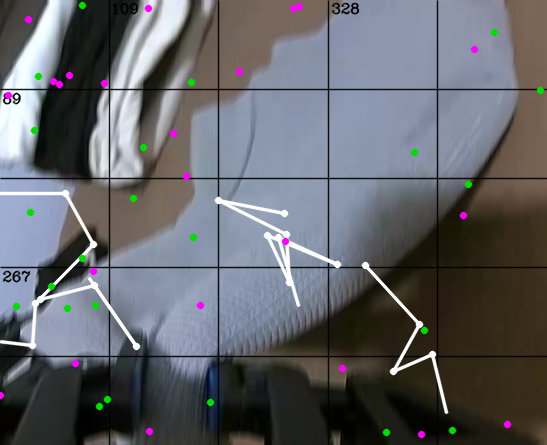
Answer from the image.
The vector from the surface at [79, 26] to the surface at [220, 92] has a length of 7.4 inches.
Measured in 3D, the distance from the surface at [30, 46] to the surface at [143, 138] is 6.9 inches.
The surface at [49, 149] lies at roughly 20.4 inches from the camera.
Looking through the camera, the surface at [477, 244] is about 8.1 inches away.
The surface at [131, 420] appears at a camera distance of 3.4 inches.
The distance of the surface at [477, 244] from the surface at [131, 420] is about 6.8 inches.
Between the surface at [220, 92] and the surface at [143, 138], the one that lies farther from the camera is the surface at [143, 138].
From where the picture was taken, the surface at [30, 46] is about 18.8 inches away.
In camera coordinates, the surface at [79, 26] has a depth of 19.5 inches.
